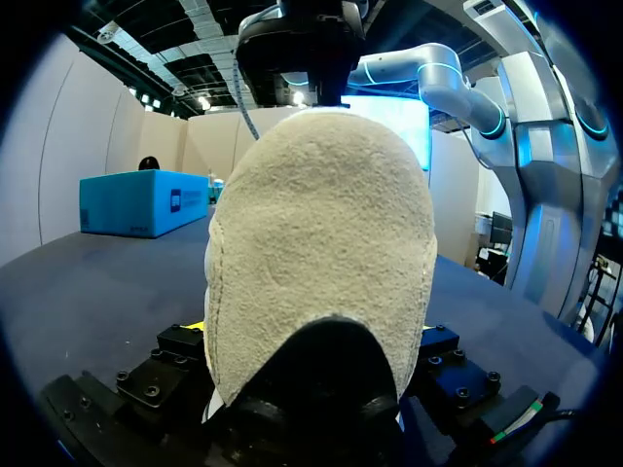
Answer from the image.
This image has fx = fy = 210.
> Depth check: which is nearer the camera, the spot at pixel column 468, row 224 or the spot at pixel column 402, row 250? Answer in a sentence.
For the spot at pixel column 468, row 224 versus the spot at pixel column 402, row 250, closer to the camera is the spot at pixel column 402, row 250.
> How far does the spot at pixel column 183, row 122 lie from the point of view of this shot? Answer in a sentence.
Along the camera's viewing axis, the spot at pixel column 183, row 122 is 2.12 m out.
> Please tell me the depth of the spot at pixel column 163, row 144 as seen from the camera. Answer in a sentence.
The image puts the spot at pixel column 163, row 144 at a depth of 1.91 m.
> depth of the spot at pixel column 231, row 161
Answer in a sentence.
Along the camera's viewing axis, the spot at pixel column 231, row 161 is 2.26 m out.
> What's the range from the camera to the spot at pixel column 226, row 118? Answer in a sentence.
The z-distance from the camera to the spot at pixel column 226, row 118 is 2.15 m.
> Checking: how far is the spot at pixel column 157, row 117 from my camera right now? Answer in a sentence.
The spot at pixel column 157, row 117 appears at a camera distance of 1.70 m.
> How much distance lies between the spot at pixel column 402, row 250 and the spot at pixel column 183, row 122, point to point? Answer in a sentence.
The Euclidean distance from the spot at pixel column 402, row 250 to the spot at pixel column 183, row 122 measures 3.16 m.
